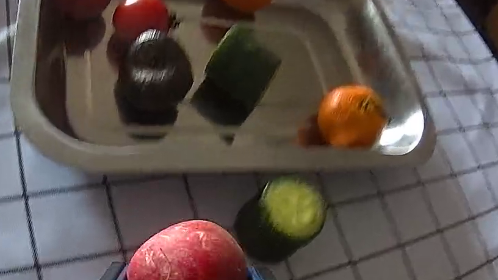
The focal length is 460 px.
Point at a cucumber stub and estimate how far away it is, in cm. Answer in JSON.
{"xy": [277, 222], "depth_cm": 19.9}
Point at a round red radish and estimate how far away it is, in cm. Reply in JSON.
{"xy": [186, 277], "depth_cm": 12.7}
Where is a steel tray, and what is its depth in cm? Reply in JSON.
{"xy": [328, 32], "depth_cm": 31.9}
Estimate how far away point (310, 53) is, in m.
0.30
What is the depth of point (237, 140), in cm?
25.4
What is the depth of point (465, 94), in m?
0.35
